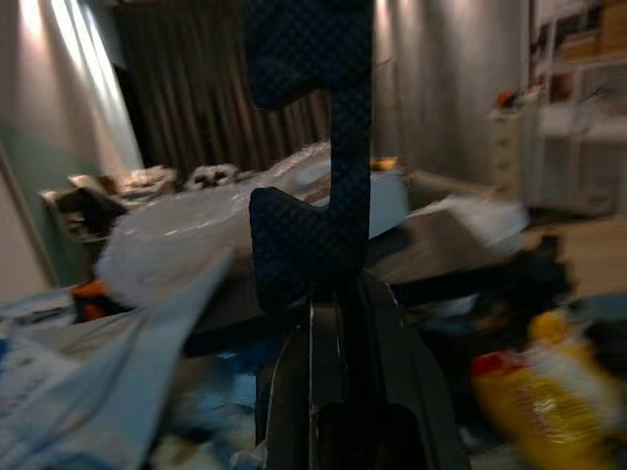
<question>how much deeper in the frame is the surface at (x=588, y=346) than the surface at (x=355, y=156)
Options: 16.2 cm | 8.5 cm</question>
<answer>16.2 cm</answer>
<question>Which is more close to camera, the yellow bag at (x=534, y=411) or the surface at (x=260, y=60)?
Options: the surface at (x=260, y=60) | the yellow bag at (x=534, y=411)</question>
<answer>the surface at (x=260, y=60)</answer>
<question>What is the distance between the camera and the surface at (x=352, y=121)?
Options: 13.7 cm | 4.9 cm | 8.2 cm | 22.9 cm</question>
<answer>8.2 cm</answer>
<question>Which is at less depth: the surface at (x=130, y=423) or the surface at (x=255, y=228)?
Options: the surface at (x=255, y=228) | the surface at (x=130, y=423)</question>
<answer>the surface at (x=255, y=228)</answer>
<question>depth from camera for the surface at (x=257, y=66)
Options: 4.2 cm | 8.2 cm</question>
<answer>8.2 cm</answer>
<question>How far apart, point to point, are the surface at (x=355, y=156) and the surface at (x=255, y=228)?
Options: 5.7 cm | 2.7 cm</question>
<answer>2.7 cm</answer>
